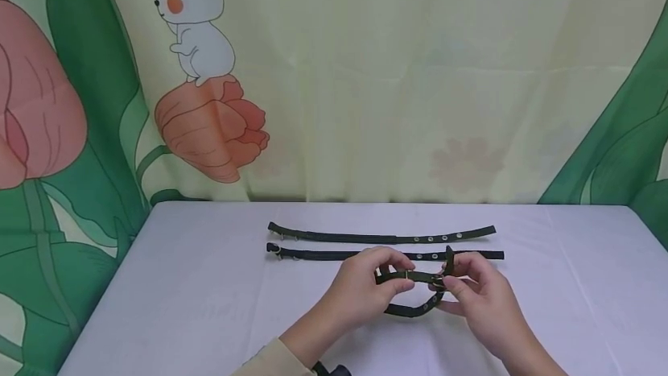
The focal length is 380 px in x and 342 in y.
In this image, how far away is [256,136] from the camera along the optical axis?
0.718m

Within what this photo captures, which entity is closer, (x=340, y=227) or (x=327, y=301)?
(x=327, y=301)

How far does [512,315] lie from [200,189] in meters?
0.627

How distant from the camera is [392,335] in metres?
0.570

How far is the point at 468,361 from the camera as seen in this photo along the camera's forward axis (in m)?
0.538

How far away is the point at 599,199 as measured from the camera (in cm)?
76.8

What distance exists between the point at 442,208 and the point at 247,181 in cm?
41.8

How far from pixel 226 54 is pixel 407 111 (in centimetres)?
30.9

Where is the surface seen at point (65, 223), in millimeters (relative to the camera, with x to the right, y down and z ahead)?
(-397, 58, 581)

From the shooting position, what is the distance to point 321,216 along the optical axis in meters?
0.762

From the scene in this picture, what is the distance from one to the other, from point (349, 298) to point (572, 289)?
0.425m

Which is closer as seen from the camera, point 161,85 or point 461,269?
point 461,269

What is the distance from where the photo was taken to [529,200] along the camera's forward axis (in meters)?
0.784

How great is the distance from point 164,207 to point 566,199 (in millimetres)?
840

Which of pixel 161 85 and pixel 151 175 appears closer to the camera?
pixel 161 85

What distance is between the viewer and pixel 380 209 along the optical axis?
77.4cm

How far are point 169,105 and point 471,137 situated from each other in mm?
513

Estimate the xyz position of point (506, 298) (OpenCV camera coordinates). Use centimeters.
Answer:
(20.7, 14.7, 43.9)

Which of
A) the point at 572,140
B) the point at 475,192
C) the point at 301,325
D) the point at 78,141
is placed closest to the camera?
the point at 301,325

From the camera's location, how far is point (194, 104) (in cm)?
61.1

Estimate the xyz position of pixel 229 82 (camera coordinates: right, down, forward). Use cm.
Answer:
(-17.5, -19.6, 64.2)

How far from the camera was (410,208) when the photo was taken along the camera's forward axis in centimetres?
77.3

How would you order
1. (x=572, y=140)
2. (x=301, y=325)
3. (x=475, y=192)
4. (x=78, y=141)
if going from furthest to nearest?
1. (x=475, y=192)
2. (x=572, y=140)
3. (x=78, y=141)
4. (x=301, y=325)
